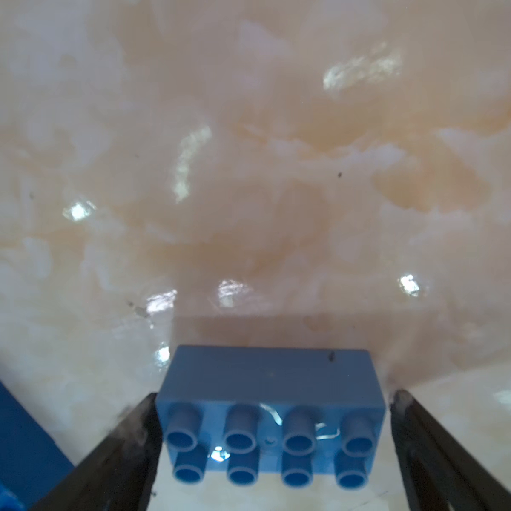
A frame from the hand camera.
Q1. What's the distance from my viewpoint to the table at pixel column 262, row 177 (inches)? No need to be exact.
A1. About 3 in

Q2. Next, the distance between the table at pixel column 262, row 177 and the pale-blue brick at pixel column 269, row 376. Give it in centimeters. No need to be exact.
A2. About 5 cm

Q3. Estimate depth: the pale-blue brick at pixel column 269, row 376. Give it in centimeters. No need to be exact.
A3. About 8 cm

